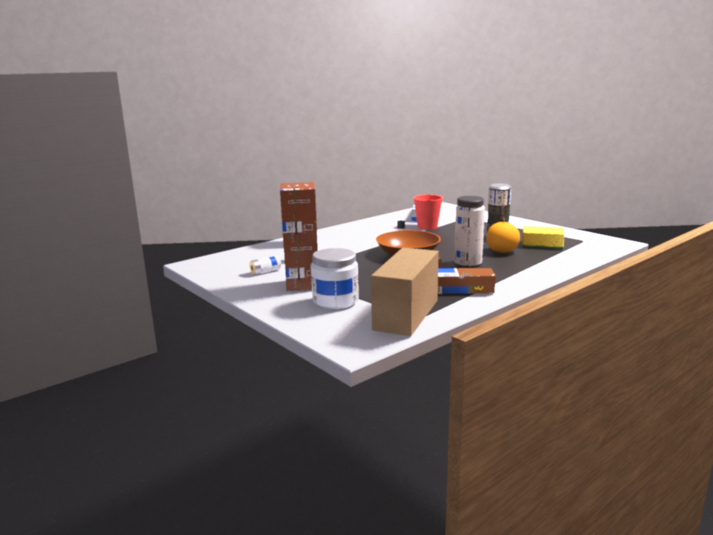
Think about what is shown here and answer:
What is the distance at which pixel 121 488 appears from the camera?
81.15 inches

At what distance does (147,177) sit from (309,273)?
13.123ft

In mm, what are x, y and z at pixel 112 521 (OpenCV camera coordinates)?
(-783, 814, 1913)

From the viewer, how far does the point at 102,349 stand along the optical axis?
2.855 m

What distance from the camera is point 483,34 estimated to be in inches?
179.01

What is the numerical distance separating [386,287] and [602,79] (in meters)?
4.454

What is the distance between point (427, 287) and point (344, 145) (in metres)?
3.871

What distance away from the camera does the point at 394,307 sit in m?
0.966

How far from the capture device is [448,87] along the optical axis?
15.285 ft

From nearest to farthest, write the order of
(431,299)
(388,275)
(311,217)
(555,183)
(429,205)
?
(388,275)
(431,299)
(311,217)
(429,205)
(555,183)

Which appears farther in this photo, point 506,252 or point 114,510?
point 114,510

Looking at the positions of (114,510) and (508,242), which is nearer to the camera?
(508,242)

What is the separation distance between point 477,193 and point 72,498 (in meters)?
3.791

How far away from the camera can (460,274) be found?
44.89 inches

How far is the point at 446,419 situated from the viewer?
241.5 cm

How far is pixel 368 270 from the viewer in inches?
50.71

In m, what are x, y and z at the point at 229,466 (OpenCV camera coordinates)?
(-0.460, 0.721, 2.163)
